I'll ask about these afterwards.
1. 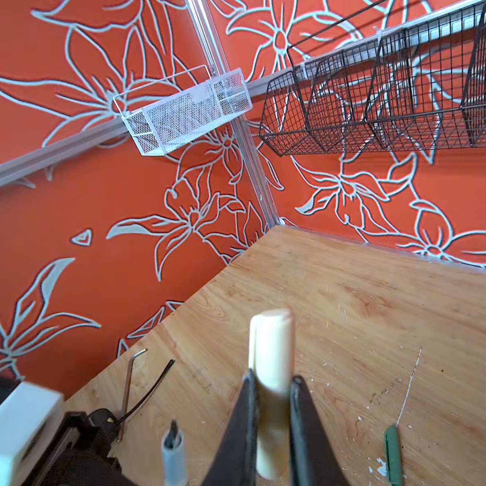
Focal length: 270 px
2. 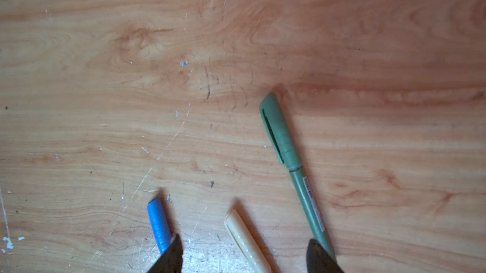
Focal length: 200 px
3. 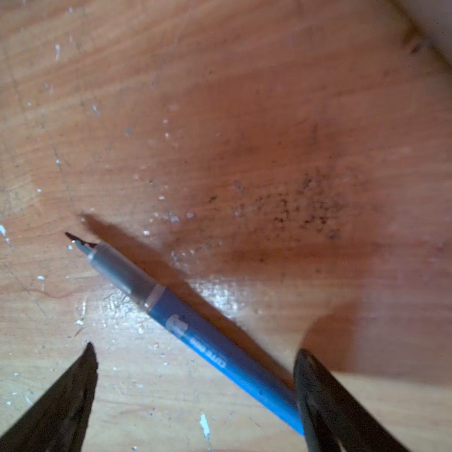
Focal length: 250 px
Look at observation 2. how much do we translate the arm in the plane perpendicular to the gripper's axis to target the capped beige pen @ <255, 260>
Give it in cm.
1 cm right, then 7 cm down.
